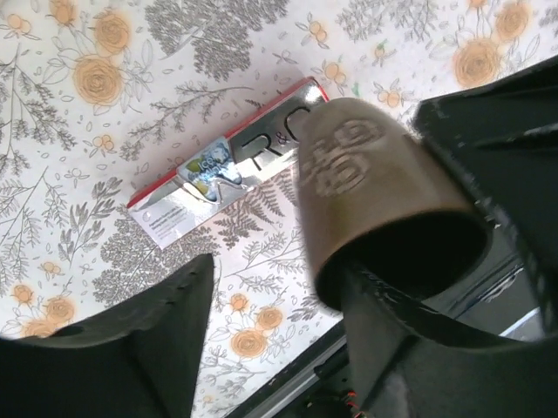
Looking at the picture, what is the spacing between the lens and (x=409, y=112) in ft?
1.110

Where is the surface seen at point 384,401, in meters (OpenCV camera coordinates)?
(0.024, 0.043, 0.083)

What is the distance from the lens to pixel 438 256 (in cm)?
15.0

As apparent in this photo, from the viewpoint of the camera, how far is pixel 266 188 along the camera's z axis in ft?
1.168

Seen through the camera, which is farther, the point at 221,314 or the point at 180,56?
the point at 221,314

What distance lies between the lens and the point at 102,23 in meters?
0.300

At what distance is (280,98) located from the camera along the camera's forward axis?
0.982 feet

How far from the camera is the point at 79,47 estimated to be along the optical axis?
0.999 ft

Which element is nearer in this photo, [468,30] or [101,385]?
[101,385]

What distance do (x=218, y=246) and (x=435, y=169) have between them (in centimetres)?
27.6

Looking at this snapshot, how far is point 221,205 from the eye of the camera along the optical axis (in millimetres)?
315

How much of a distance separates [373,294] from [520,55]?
33.5 centimetres

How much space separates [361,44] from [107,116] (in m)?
0.226

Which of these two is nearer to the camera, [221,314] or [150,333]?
[150,333]

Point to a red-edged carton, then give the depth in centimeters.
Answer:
(214, 187), 31.1 centimeters

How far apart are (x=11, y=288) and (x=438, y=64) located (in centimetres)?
46.4

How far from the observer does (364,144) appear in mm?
136

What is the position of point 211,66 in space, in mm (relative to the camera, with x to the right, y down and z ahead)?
(-57, -120, 316)
